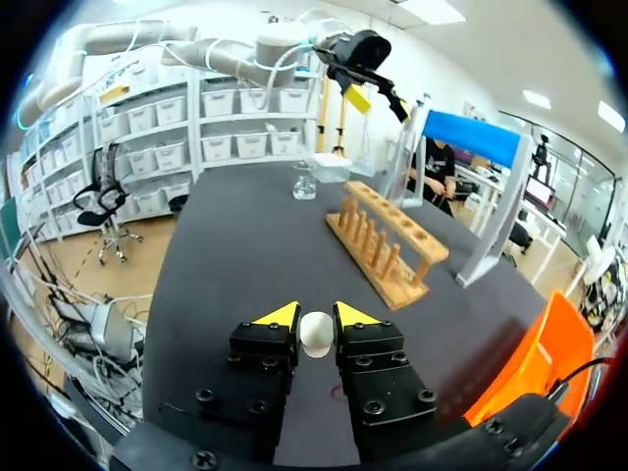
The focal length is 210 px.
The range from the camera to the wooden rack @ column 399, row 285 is 27.0 cm.
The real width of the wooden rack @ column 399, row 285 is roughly 10.3 cm.
